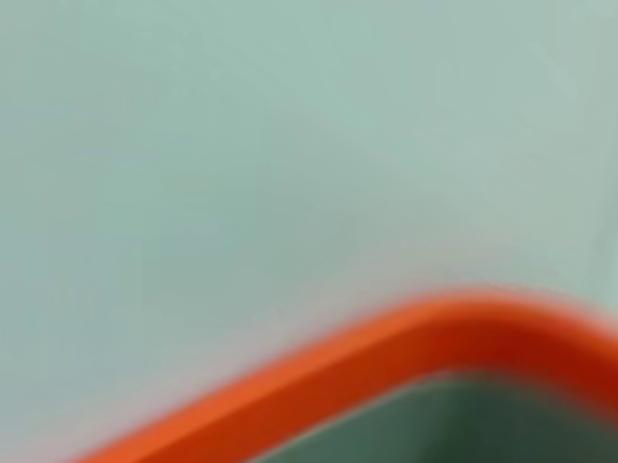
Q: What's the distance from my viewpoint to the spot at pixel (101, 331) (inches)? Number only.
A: 12.6
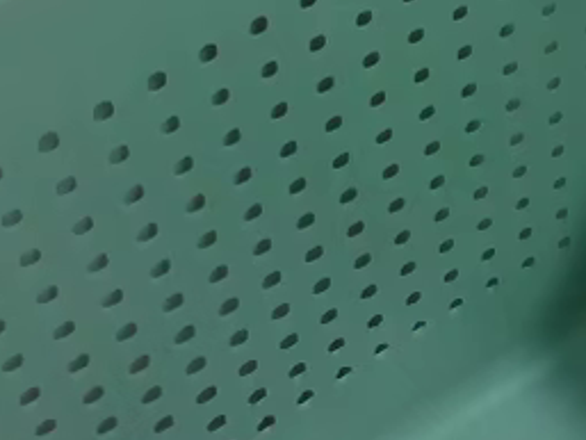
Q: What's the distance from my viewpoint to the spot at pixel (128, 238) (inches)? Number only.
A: 9.6
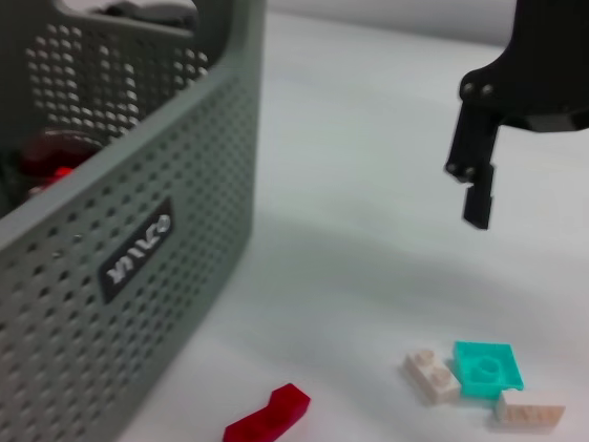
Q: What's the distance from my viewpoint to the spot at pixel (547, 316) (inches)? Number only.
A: 16.2
